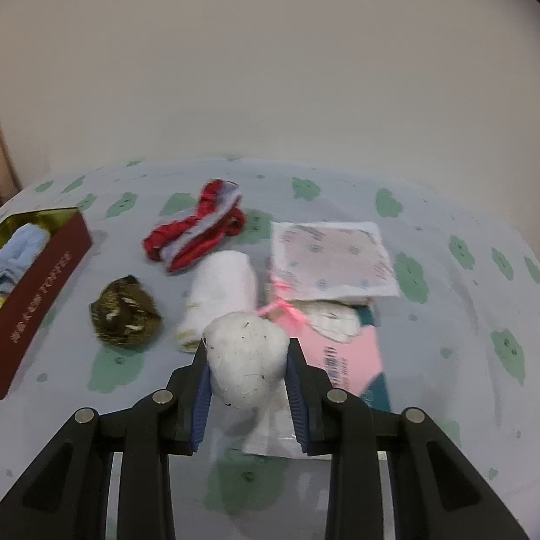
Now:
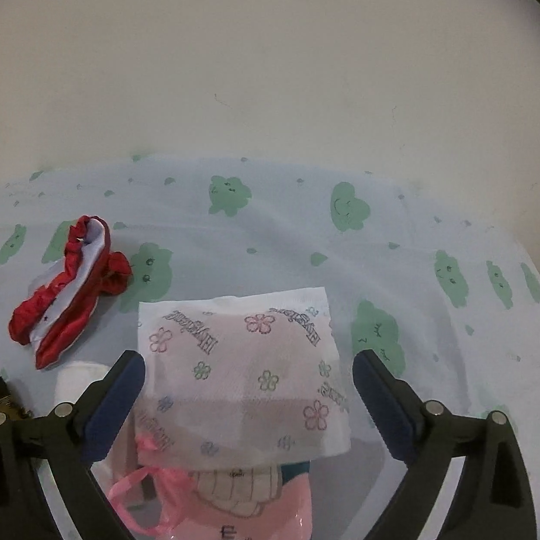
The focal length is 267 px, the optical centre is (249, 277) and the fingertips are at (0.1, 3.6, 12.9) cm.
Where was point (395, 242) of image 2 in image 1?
[420, 227]
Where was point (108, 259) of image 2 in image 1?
[232, 210]
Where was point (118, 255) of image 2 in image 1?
[237, 209]
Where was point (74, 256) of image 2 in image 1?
[208, 202]
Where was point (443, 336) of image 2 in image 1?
[455, 281]
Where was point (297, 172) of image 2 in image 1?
[350, 179]
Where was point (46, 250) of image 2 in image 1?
[162, 208]
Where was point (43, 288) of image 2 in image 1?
[177, 222]
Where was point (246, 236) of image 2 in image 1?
[321, 213]
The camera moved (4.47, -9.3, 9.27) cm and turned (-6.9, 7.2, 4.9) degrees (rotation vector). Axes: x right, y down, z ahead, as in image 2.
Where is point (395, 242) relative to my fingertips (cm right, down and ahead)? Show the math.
Match in image 1: (420, 227)
Lens distortion: too large to triangulate
Depth by eye ≈ 23.3 cm
Right of the camera ≈ 14.4 cm
Down from the camera ≈ -3.5 cm
From the fingertips = (right, down, depth) - fingertips = (14.4, -3.5, 23.3) - (0.1, 3.6, 12.9) = (14.3, -7.1, 10.4) cm
Between the fingers? no
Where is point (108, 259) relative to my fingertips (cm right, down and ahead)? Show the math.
Match in image 1: (232, 210)
Lens distortion: significant, but it mostly cancels in the depth
With the camera's turn undone = (232, 210) rotated by (6.9, -7.2, -4.9) degrees = (189, 176)
Shift in y = 176 - 259 = -83 px
Pixels from centre = 176 - 277 = -101 px
Depth = (focal length · move down - pixels from centre · move ahead) / shift = (267 · (-9.3) - (-101) · 9.27) / (-83) = (-2483.1 - (-936.27)) / (-83) = -1546.83 / (-83) = 18.6 cm
Right of the camera ≈ -10.9 cm
Down from the camera ≈ -1.4 cm
From the fingertips = (right, down, depth) - fingertips = (-10.9, -1.4, 18.6) - (0.1, 3.6, 12.9) = (-11.0, -5.0, 5.7) cm
Between the fingers? no
